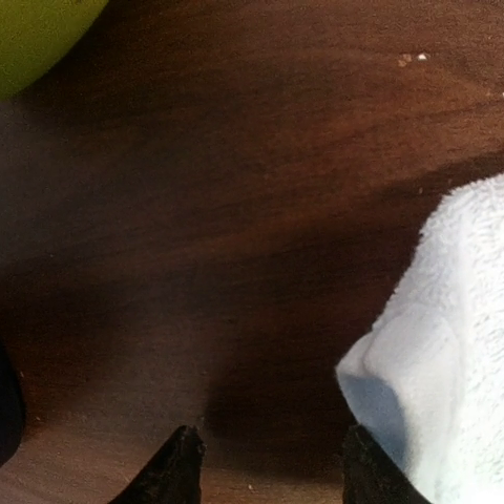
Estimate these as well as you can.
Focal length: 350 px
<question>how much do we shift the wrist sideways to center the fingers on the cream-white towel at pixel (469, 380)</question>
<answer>Right: 55 mm</answer>
